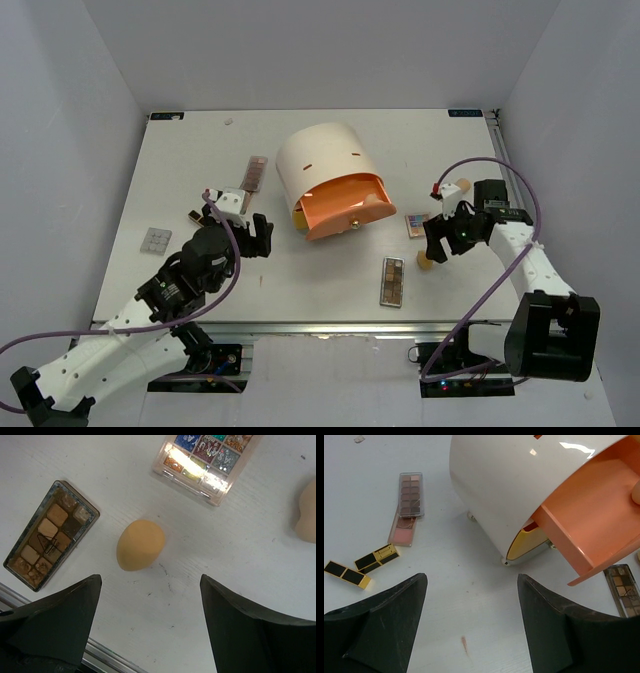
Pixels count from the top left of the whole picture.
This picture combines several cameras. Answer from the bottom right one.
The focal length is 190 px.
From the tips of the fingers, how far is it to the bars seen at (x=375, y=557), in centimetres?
27.6 centimetres.

